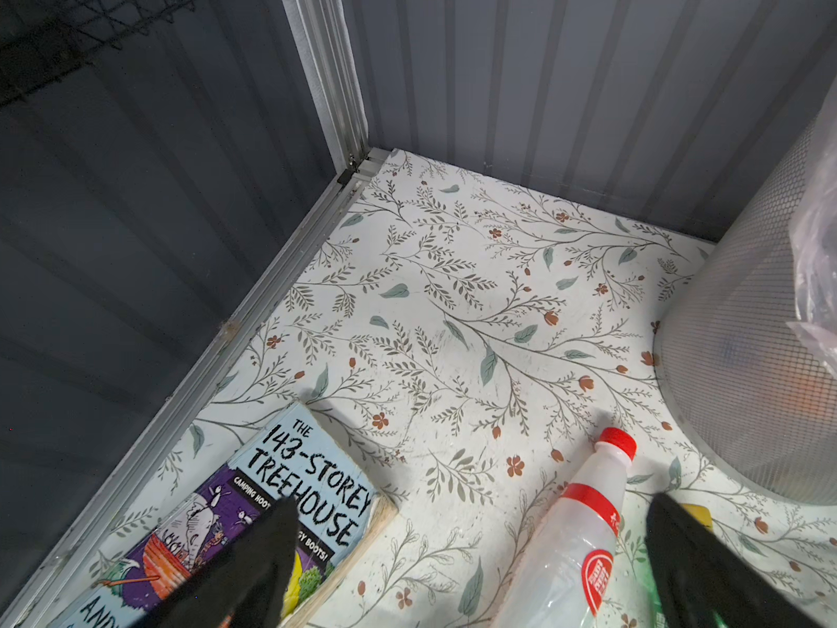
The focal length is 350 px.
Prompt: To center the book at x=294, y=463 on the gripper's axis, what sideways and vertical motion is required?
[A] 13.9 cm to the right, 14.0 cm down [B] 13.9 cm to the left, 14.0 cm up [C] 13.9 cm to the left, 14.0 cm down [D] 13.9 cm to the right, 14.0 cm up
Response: [C]

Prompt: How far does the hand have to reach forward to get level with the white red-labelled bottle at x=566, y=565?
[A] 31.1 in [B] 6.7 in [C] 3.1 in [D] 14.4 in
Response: [C]

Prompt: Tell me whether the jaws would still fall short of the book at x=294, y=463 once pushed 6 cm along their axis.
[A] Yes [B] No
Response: [A]

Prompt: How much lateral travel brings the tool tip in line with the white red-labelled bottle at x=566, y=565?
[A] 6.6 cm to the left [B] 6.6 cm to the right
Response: [B]

